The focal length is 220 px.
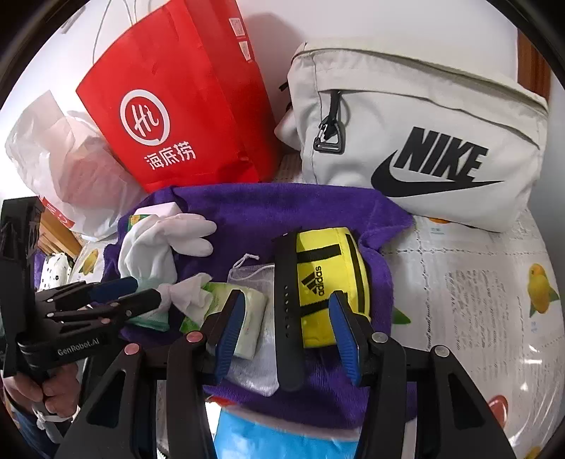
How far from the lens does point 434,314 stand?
149mm

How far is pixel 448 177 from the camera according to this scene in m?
0.153

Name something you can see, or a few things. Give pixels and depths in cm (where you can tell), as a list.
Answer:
- watch strap (288, 300): 15.1 cm
- mesh pouch (254, 279)
- yellow pouch (328, 275): 16.9 cm

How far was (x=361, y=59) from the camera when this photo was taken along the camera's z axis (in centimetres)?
13.8

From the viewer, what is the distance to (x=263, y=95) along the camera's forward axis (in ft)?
0.808

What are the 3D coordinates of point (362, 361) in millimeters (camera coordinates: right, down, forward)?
(27, 44, 67)

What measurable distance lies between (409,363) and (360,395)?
0.211 feet

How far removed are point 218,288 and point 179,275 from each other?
0.088 m

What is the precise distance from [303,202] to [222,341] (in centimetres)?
17.6

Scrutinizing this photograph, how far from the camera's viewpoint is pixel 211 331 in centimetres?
8.2

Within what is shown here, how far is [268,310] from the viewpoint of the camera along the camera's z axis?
0.156m

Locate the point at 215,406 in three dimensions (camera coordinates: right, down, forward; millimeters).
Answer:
(-63, 148, 144)

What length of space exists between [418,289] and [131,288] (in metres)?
0.284

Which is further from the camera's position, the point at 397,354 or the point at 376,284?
the point at 376,284

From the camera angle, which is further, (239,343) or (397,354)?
(239,343)

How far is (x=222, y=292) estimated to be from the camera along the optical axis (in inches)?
6.79

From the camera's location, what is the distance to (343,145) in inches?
7.35

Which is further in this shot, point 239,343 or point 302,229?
point 302,229
